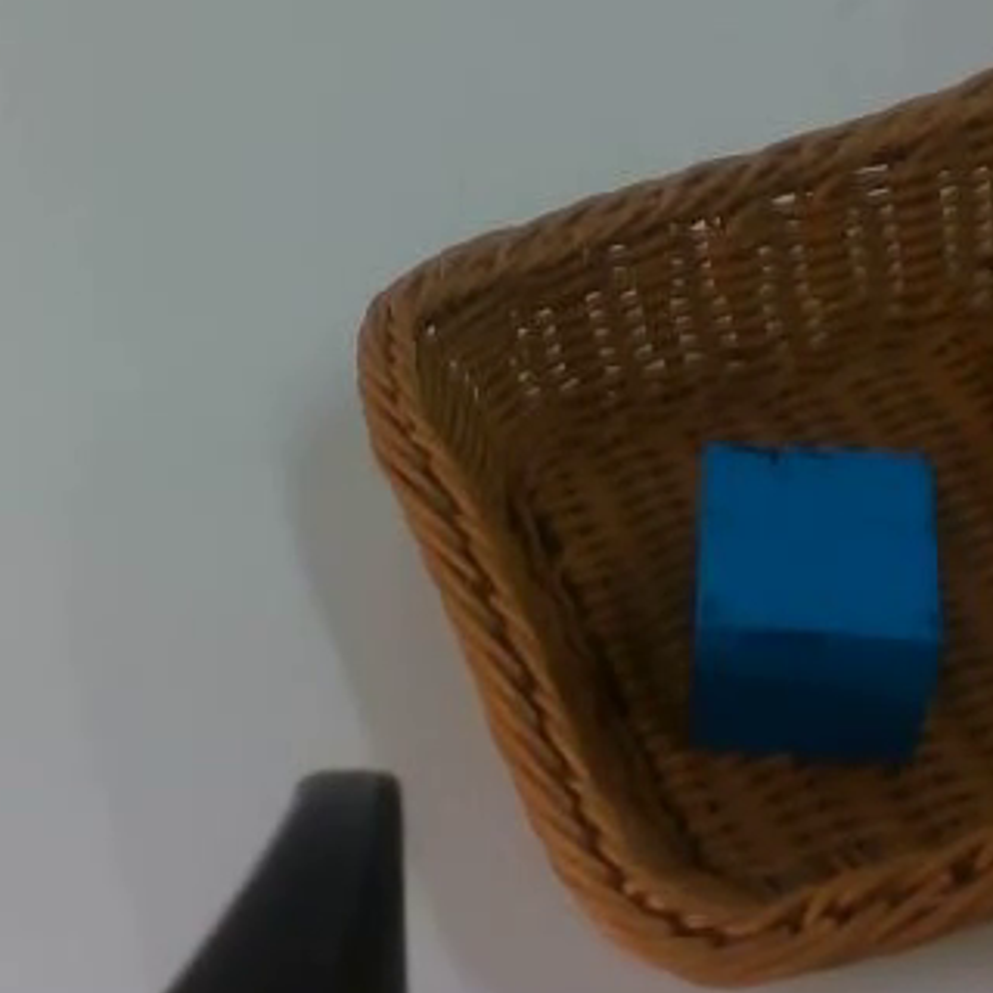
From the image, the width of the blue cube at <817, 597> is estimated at 5 centimeters.
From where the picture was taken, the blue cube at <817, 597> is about 39 centimeters away.
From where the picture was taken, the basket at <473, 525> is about 41 centimeters away.
